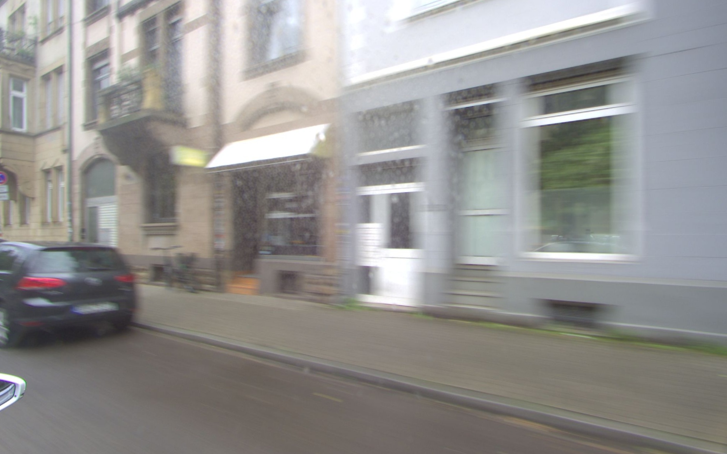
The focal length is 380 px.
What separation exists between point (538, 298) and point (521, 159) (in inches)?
79.8

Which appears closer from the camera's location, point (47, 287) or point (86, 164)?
point (47, 287)

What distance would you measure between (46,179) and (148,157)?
25.5 ft

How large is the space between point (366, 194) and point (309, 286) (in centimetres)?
215

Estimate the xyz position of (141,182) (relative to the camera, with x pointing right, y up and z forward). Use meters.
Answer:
(-6.39, 1.24, 11.01)

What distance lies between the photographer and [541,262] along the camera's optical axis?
18.4 feet

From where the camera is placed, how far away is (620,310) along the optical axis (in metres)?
5.03

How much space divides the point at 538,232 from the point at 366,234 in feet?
10.1

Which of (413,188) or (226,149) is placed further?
(226,149)

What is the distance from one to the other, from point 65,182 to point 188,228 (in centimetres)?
885

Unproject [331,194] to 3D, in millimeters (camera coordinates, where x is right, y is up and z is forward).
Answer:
(-650, 623, 7699)

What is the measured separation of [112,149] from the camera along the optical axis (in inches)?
414

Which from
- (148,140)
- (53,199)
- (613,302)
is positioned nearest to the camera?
(613,302)

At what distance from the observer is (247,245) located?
31.9 feet

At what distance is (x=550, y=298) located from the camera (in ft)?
18.0

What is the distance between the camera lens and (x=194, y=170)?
9.70 m

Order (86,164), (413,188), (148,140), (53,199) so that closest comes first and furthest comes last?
(413,188) < (148,140) < (86,164) < (53,199)

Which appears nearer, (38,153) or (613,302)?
(613,302)

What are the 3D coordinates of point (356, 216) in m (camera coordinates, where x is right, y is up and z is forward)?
(-0.13, 0.19, 7.43)

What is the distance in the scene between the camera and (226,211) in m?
9.41

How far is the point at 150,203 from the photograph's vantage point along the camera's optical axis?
11.1m

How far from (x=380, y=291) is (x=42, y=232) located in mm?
15691

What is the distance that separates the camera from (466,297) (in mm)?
6350
